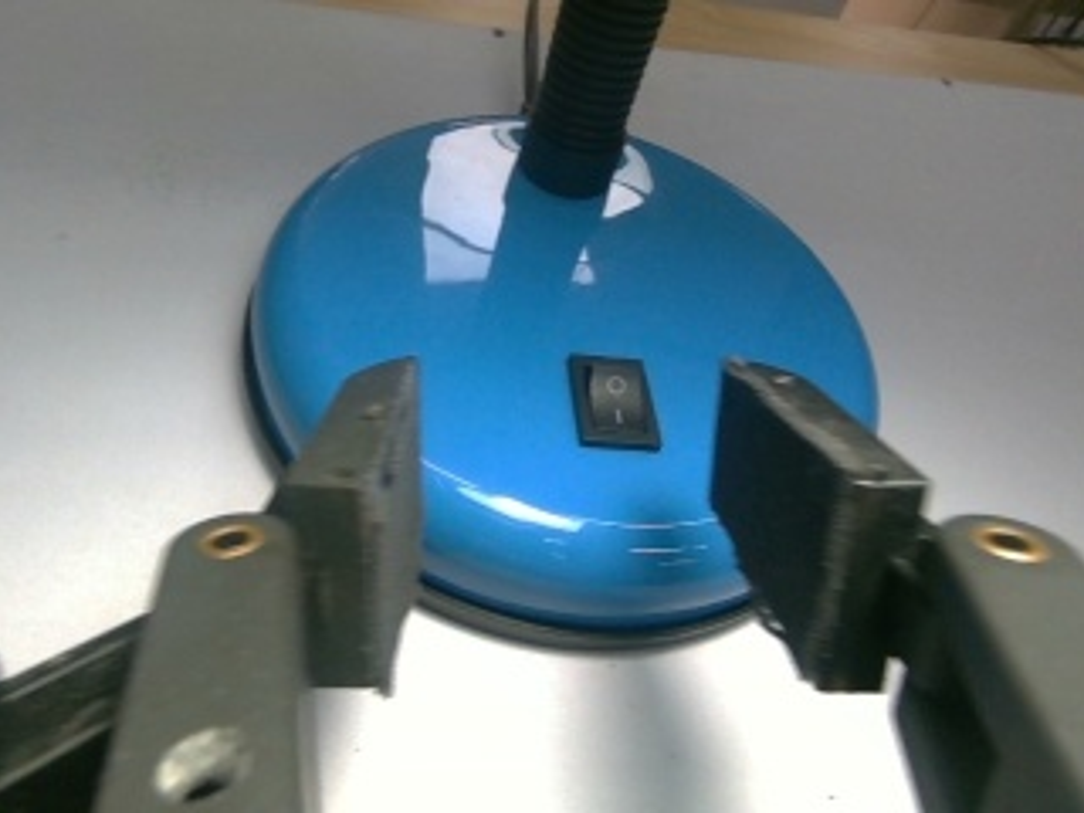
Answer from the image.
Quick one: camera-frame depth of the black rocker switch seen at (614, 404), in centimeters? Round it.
Roughly 14 cm from the viewpoint.

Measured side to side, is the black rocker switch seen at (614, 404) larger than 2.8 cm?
No.

